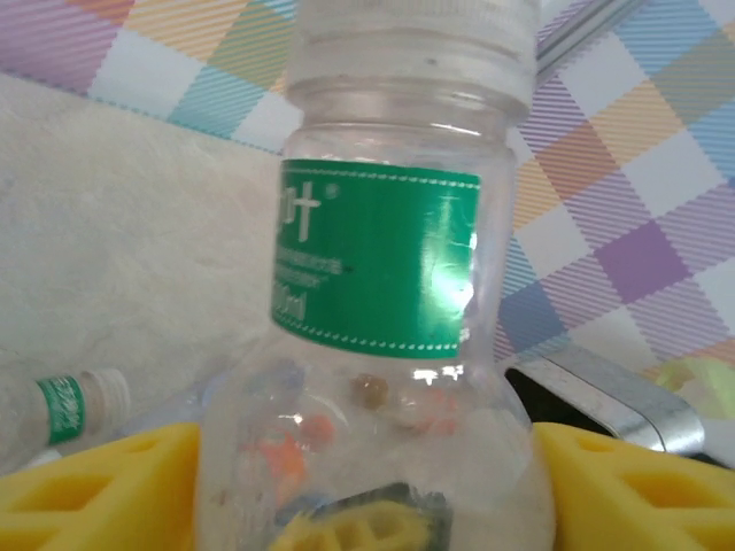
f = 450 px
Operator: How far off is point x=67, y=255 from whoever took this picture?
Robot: 35.1 cm
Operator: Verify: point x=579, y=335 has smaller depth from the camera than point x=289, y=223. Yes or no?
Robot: no
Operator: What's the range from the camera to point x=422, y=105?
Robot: 7.5 cm
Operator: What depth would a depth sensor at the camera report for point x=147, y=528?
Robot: 7.1 cm
